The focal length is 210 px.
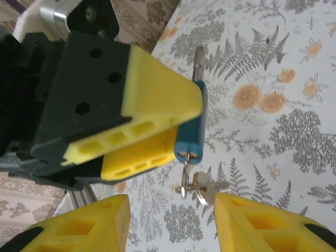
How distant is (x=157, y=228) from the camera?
1.047 feet

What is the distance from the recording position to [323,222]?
7.26 inches

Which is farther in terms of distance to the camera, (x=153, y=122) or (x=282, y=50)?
(x=282, y=50)

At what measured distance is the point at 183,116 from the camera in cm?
8.9

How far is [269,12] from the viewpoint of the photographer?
1.072ft

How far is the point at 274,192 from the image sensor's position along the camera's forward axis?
8.73 inches

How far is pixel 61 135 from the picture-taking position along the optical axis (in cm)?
7.2

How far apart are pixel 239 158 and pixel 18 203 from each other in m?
0.630

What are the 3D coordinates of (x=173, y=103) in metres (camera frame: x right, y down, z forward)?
(0.002, -0.009, 0.085)

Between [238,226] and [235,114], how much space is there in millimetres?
251

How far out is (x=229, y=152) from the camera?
0.921ft

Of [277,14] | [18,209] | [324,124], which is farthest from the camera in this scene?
[18,209]

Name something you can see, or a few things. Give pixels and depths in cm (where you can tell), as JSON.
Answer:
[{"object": "metal key", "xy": [203, 189]}, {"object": "padlock", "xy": [190, 123], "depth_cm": 9.4}]

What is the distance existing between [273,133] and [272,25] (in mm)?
180

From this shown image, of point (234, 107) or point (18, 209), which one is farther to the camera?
point (18, 209)

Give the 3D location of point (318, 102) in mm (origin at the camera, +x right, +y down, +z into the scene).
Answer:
(166, -26, 226)

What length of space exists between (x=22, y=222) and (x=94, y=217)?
70.8cm

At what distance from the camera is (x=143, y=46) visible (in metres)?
0.646
